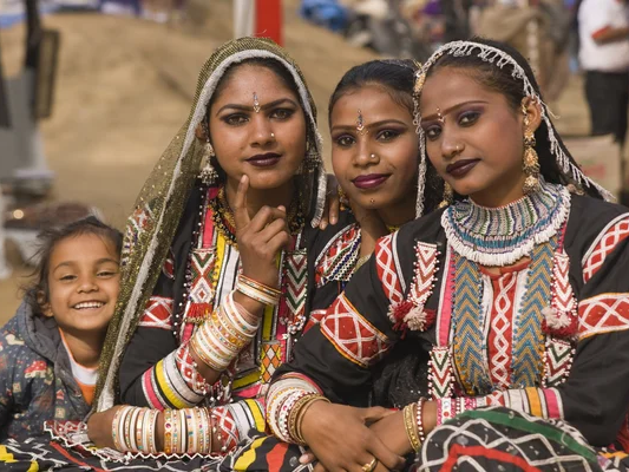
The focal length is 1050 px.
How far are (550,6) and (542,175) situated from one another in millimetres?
15110

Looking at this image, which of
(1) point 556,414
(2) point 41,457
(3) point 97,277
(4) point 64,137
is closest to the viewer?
(1) point 556,414

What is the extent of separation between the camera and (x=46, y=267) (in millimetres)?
3790

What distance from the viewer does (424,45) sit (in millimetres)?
20621

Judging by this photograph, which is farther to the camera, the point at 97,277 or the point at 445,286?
the point at 97,277

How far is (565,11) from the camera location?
717 inches

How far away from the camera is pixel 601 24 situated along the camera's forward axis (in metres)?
8.68

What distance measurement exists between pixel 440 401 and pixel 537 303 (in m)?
0.35

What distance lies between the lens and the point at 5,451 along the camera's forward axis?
3077mm

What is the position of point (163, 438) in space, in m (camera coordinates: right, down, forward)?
(-0.45, 0.60, 3.12)

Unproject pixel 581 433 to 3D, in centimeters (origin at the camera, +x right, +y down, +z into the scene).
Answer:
(64, 47, 251)

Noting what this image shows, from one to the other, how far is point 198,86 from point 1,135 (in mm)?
7587

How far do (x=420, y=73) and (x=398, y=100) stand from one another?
0.32 meters

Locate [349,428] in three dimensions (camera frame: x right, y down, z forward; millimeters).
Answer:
(91, 494, 2690)

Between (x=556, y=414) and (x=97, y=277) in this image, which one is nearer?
(x=556, y=414)

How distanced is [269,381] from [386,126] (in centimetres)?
85

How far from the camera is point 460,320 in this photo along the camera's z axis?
9.20 ft

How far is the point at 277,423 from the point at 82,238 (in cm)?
125

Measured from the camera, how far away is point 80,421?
3557 mm

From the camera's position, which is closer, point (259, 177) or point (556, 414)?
point (556, 414)

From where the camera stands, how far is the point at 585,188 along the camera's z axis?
2.97 m

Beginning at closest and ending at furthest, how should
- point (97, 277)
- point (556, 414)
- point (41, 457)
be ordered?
point (556, 414), point (41, 457), point (97, 277)

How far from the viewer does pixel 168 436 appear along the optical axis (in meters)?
3.11
